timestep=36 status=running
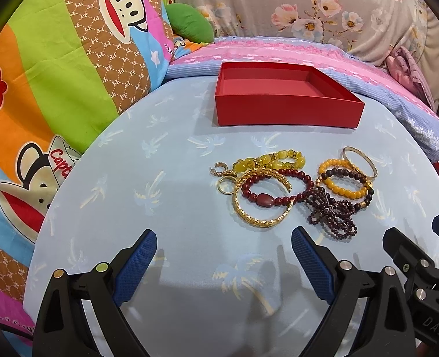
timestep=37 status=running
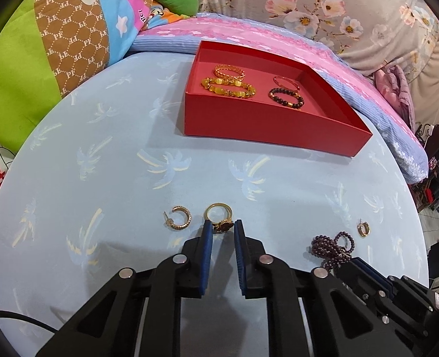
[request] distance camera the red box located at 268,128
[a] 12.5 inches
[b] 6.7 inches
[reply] [b] 6.7 inches
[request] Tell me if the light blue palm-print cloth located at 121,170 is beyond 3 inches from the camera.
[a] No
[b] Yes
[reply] [b] Yes
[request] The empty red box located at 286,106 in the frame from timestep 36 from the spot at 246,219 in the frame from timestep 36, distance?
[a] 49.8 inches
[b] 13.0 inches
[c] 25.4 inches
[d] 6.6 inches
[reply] [d] 6.6 inches
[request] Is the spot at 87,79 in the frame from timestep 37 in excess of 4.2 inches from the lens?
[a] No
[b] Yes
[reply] [b] Yes
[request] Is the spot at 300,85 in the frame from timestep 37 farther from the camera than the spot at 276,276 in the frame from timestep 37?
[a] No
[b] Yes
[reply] [b] Yes
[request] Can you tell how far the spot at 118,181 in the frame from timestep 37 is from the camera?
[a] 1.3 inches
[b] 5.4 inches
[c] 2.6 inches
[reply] [b] 5.4 inches
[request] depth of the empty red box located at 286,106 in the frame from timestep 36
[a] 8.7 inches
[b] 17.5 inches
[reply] [a] 8.7 inches
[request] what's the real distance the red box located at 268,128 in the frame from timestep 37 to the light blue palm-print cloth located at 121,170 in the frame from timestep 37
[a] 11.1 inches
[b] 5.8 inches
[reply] [b] 5.8 inches
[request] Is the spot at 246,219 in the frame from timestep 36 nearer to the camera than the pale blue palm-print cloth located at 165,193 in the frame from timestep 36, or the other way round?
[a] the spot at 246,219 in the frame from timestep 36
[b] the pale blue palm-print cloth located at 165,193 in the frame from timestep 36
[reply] [a] the spot at 246,219 in the frame from timestep 36
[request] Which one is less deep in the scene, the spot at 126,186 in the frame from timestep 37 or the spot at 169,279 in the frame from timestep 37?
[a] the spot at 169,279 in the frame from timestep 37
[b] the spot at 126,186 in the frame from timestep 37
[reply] [a] the spot at 169,279 in the frame from timestep 37
